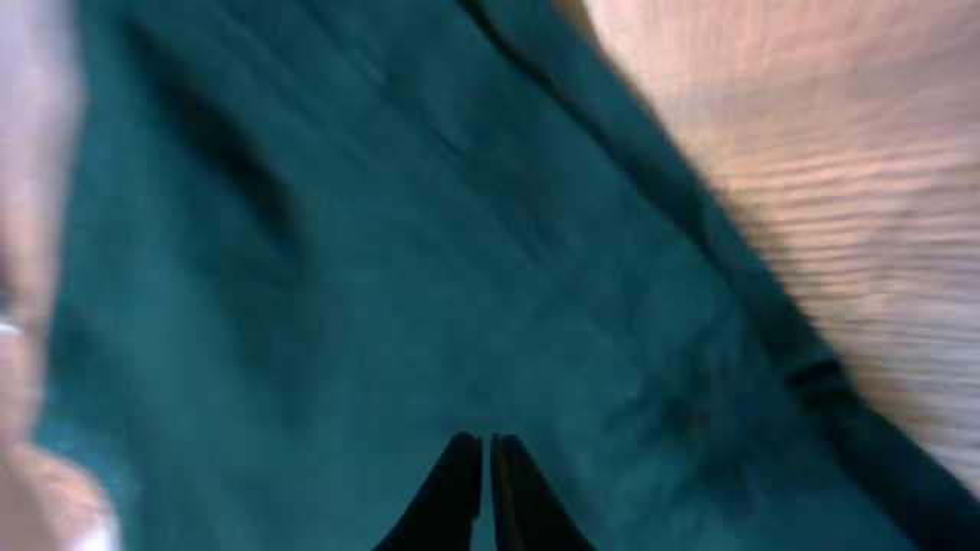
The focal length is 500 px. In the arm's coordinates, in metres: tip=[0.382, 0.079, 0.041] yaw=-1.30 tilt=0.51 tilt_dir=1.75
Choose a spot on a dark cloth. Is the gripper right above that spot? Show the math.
Dark cloth: at (406, 251)
Spot straight below the gripper: (580, 336)
Offset right in the image ≈ -0.059 m
Offset up in the image ≈ 0.014 m
Image right, in the arm's axes = (cos(yaw), sin(yaw)) = (cos(-1.30), sin(-1.30)) = (0.267, -0.964)
Image up, in the arm's axes = (-sin(yaw), cos(yaw)) = (0.964, 0.267)
Move = offset right · image right + offset up · image up = -0.059 · (0.267, -0.964) + 0.014 · (0.964, 0.267) = (-0.002, 0.061) m
New position = tip + move = (0.382, 0.079) + (-0.002, 0.061) = (0.380, 0.140) m
Distance to move = √((-0.002)² + 0.061²) = 0.061 m
Lined up (within 0.02 m)? 0.061 ≥ 0.02, so no
